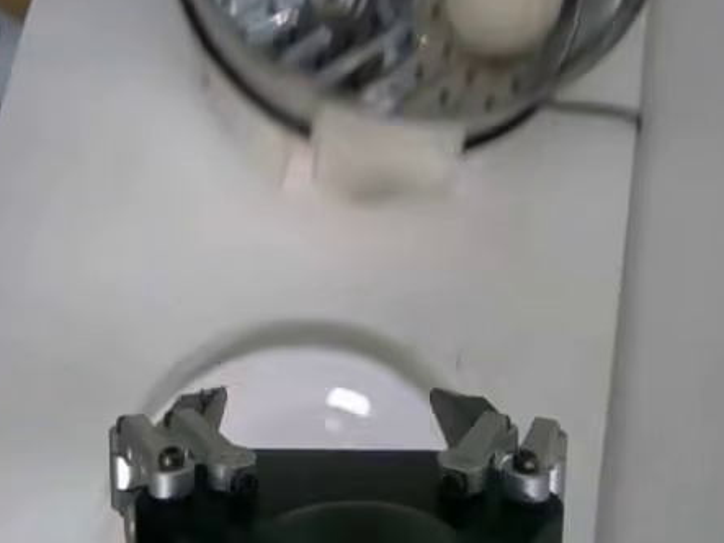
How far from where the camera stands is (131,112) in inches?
18.37

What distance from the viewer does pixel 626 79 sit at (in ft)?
1.890

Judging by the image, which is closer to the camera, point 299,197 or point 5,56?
point 299,197

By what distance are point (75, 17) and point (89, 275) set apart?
0.789 ft

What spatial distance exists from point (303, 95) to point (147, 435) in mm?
232

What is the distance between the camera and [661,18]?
0.585 meters

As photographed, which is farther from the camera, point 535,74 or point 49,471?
point 49,471

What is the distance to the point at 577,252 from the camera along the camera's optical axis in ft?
1.758

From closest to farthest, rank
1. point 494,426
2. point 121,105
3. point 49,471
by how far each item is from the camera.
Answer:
point 494,426 → point 49,471 → point 121,105

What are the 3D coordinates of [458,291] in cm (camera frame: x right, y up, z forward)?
(8.6, -1.9, 50.5)

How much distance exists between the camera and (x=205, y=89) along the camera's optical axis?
1.587 feet

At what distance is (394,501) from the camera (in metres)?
0.145

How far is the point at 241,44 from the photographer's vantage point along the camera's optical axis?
0.327 m

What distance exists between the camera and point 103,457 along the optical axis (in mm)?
419

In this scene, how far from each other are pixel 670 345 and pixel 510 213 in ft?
0.569

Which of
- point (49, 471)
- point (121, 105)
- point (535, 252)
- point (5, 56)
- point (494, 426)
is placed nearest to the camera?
point (494, 426)

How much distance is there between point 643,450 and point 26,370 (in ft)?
1.712

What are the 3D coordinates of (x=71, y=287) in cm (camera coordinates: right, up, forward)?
(-24.6, -1.3, 43.3)

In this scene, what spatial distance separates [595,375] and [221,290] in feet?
1.148

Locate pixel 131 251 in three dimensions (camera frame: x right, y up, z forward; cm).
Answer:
(-19.9, 1.8, 44.8)

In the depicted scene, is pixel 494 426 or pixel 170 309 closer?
pixel 494 426

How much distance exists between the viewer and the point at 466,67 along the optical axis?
0.374 meters

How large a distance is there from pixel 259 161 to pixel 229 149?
0.028m
